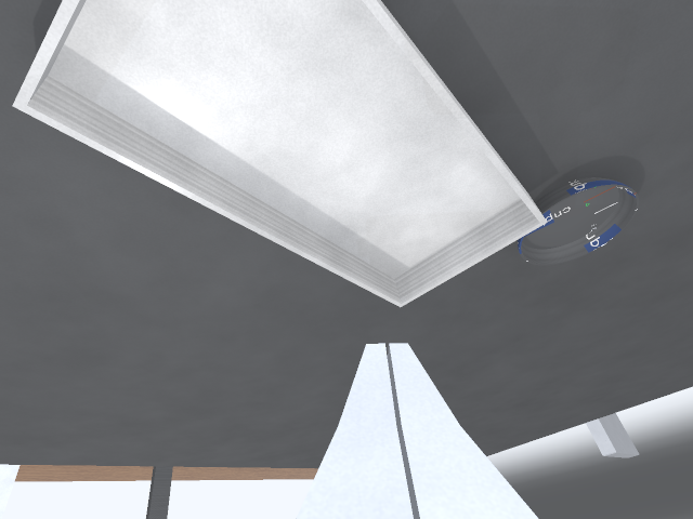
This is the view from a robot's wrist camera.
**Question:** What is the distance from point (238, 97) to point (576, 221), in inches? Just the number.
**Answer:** 8

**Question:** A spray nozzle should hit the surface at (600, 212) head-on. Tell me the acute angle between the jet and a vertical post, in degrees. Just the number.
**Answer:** 0

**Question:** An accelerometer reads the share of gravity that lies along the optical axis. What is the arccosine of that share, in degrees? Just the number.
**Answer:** 52

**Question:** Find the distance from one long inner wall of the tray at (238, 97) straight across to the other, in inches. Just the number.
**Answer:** 3

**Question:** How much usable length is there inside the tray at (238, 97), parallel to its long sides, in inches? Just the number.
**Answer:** 8

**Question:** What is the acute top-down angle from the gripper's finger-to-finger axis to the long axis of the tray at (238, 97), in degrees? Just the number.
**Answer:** 47

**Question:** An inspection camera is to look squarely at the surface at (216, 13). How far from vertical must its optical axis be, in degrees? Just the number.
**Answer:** 0

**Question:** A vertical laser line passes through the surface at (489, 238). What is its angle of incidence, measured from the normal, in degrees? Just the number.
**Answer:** 90

